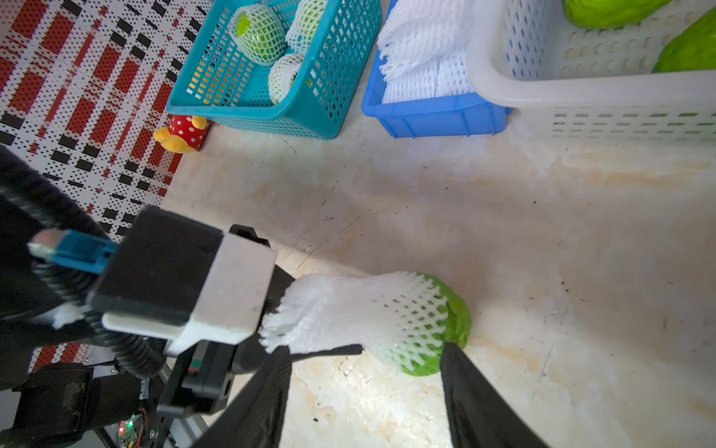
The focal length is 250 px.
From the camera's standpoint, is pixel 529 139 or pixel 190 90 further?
pixel 190 90

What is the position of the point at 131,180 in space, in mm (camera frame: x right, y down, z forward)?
(-542, -88, 592)

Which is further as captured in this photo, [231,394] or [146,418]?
[146,418]

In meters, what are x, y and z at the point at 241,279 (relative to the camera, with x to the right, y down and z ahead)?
(-0.042, 0.019, 0.087)

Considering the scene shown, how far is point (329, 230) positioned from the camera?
12.26 inches

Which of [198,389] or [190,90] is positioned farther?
[190,90]

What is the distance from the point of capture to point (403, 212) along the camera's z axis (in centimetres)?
26.7

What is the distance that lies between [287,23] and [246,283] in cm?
53.1

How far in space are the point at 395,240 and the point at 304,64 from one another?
0.19 m

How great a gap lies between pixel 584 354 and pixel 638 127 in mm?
141

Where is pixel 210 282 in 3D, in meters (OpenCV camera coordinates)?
(-0.049, 0.019, 0.082)

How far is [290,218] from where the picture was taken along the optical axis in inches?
13.91

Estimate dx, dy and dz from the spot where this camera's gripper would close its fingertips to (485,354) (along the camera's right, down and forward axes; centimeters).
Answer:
(9.8, 4.8, 10.2)

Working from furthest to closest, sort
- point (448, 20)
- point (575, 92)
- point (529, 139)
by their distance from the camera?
point (529, 139) > point (448, 20) > point (575, 92)

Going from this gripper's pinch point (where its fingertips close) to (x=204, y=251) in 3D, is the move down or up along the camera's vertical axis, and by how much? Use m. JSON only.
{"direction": "up", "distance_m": 0.041}

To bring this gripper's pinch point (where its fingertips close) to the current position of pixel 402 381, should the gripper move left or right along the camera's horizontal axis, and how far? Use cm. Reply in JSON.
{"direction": "right", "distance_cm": 3.7}

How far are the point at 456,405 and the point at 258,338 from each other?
107 mm

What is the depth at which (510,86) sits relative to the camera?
0.14 m

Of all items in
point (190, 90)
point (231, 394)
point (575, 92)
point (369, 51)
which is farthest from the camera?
point (190, 90)

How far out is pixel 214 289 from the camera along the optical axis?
0.08 metres

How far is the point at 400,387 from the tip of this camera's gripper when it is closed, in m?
0.16

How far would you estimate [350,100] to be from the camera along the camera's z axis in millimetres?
347

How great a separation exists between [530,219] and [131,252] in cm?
24.6

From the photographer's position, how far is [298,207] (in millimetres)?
352

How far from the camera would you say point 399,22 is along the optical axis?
0.19 metres

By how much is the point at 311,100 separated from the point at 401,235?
0.557 feet

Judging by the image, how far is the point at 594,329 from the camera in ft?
0.56
